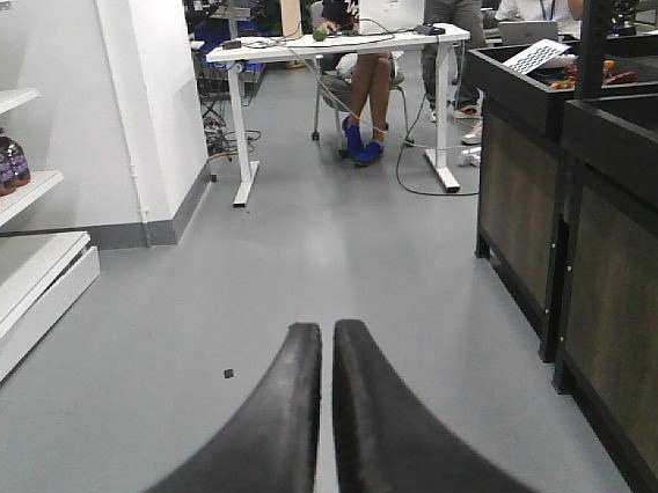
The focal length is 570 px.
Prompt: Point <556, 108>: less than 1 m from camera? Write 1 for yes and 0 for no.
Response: 0

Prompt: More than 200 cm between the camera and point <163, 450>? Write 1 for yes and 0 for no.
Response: 0

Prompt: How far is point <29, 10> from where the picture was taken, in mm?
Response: about 2109 mm

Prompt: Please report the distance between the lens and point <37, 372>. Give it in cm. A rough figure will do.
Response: about 177 cm

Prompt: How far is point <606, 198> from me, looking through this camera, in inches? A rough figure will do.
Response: about 46 in

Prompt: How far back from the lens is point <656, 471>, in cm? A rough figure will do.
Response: about 106 cm

